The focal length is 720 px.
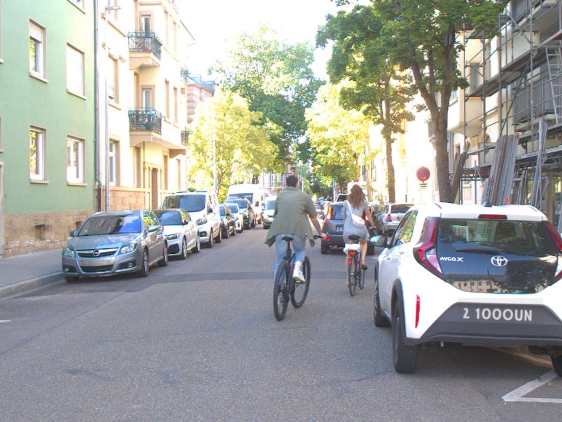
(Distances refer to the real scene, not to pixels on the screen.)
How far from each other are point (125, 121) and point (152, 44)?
469 cm

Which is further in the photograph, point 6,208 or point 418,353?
point 6,208

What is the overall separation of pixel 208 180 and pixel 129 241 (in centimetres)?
5327

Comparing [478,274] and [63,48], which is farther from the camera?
[63,48]

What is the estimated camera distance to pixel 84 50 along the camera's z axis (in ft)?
86.3

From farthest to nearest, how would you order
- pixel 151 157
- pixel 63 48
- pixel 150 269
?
1. pixel 151 157
2. pixel 63 48
3. pixel 150 269

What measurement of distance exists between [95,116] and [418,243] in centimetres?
2271

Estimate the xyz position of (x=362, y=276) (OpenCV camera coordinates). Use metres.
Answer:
(1.39, 1.07, 12.34)

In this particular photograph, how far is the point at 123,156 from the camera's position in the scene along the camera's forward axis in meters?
31.5

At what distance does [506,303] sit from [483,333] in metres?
0.31

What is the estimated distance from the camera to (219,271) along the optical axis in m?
16.5

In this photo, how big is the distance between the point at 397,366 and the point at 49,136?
724 inches

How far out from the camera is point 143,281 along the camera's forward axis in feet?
49.6

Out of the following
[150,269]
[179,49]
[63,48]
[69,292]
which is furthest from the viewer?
[179,49]

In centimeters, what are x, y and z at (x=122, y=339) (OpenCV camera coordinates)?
(-185, 142, 852)

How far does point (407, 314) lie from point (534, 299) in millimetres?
1085

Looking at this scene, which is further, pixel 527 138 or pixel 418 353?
pixel 527 138

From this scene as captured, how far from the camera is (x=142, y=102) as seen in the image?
34.7 m

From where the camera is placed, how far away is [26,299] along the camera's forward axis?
1300 centimetres

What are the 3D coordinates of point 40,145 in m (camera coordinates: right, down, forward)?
(-7.45, -1.93, 22.66)

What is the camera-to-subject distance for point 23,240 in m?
20.7

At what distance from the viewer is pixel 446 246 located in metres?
6.31

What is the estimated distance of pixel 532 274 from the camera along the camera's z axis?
615 centimetres
